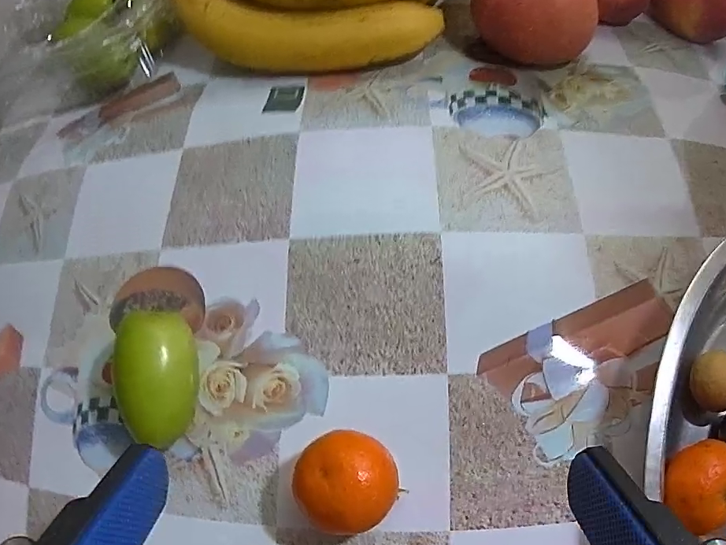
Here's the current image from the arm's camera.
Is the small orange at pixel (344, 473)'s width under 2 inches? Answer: Yes.
